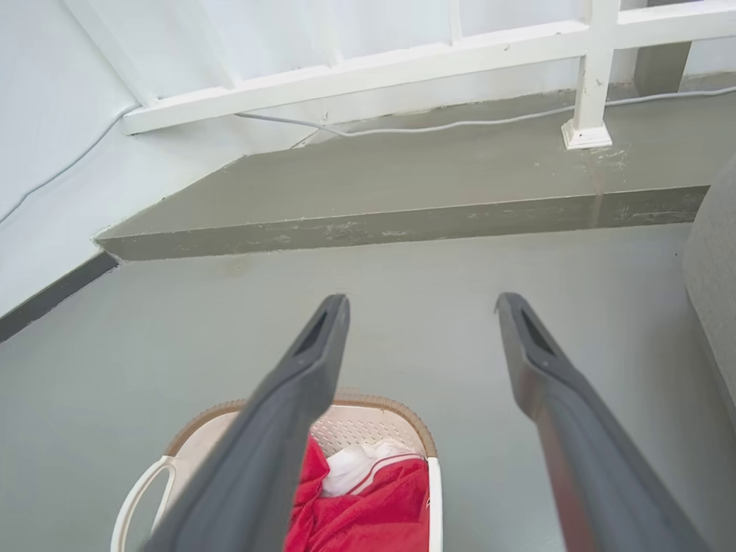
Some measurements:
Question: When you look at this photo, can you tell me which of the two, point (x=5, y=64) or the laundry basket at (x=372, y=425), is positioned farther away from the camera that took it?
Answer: point (x=5, y=64)

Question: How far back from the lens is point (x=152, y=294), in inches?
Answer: 31.8

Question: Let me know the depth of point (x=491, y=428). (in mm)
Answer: 438

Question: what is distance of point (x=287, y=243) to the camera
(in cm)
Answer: 75.8

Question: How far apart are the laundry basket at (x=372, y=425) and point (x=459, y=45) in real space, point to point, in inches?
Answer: 21.5

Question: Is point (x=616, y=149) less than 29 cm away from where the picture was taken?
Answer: No.

